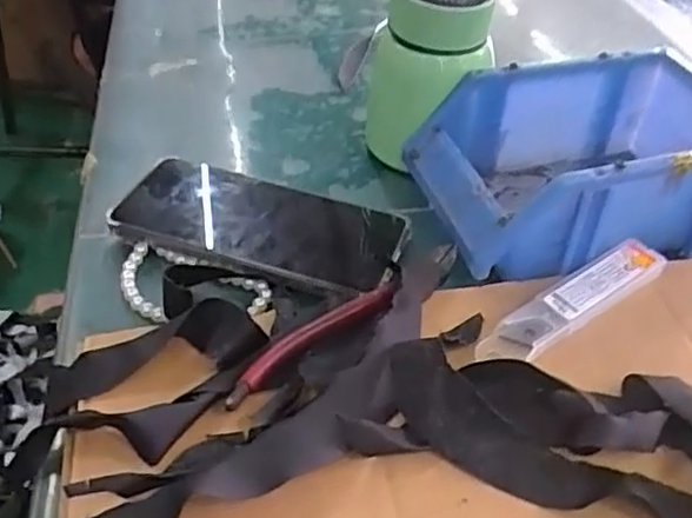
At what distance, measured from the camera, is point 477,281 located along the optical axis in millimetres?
388

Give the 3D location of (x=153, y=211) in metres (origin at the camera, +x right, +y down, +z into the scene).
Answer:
(-0.111, -0.027, 0.416)

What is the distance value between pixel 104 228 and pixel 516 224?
0.782 feet

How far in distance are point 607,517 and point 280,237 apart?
22.1 cm

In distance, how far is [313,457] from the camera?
0.983 feet

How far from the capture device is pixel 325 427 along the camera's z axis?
0.304 m

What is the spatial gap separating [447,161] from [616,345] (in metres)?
0.146

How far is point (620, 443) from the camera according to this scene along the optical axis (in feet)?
0.991

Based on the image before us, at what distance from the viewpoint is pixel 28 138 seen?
2.143m

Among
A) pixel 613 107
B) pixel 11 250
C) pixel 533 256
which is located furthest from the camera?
pixel 11 250

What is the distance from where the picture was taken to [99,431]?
1.029 feet

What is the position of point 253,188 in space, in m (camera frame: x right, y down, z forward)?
(-0.057, -0.043, 0.442)

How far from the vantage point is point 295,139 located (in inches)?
20.57

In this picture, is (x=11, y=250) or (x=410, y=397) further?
(x=11, y=250)

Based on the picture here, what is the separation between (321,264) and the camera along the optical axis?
401 mm

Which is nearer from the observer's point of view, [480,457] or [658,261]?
[480,457]

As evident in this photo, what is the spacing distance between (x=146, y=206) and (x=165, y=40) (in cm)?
30.8

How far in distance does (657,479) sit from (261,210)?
0.821 feet

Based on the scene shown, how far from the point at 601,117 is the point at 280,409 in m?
0.315

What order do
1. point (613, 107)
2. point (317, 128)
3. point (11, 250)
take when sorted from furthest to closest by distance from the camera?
point (11, 250), point (317, 128), point (613, 107)

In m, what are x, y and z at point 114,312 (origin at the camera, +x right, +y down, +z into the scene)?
(-0.124, 0.029, 0.386)

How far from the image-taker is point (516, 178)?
501 millimetres

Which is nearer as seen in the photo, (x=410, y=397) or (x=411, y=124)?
(x=410, y=397)
